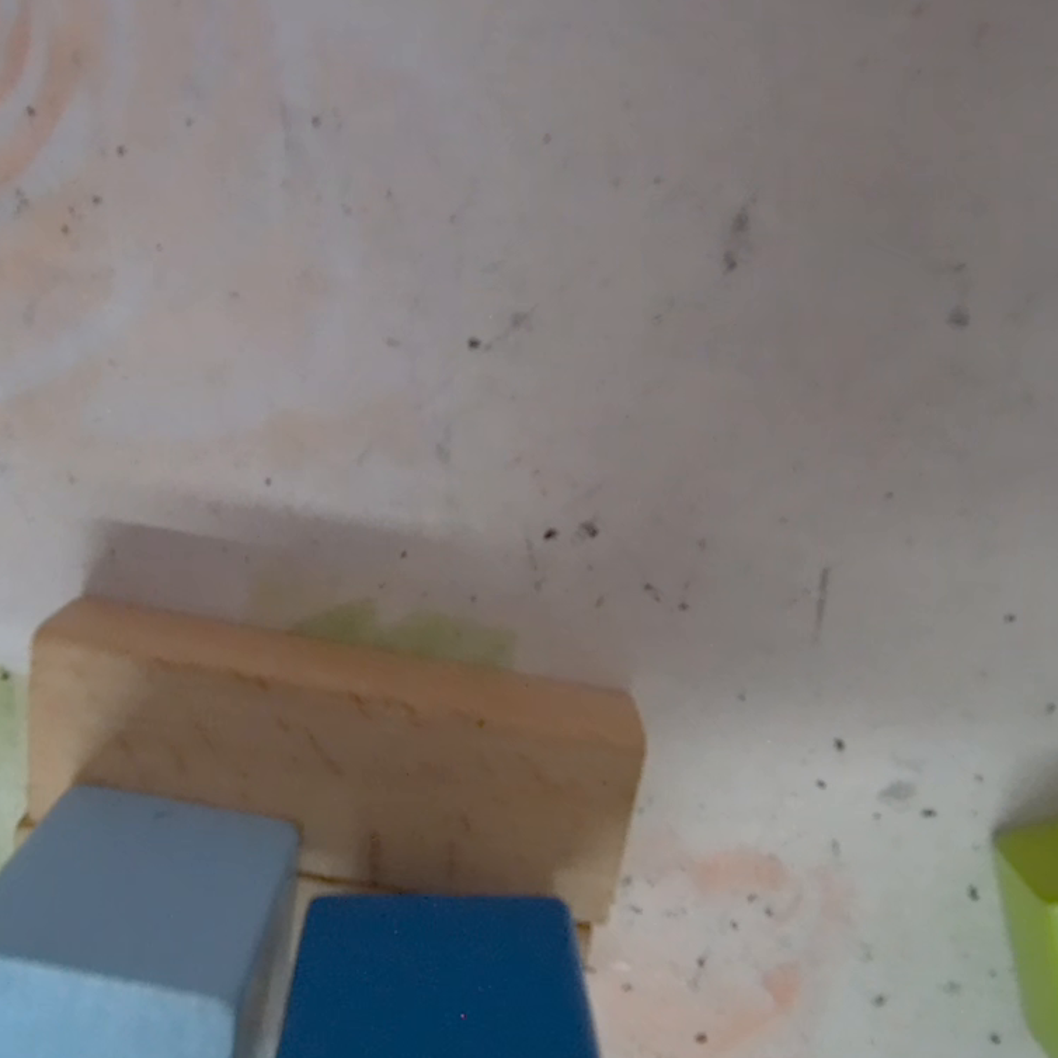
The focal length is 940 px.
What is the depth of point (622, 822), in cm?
11.5
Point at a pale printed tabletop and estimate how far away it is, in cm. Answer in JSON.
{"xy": [1010, 146], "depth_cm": 10.4}
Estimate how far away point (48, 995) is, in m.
0.090
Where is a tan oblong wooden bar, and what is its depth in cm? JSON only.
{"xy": [337, 757], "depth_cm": 11.5}
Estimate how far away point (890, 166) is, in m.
0.106
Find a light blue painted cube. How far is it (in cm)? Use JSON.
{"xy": [105, 1003], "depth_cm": 9.0}
